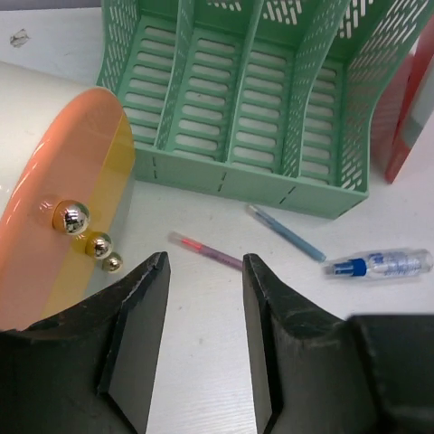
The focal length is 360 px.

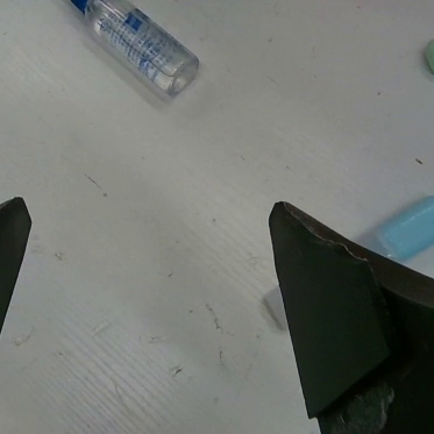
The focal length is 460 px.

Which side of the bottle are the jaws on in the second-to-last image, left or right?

left

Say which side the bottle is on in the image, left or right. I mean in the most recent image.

left

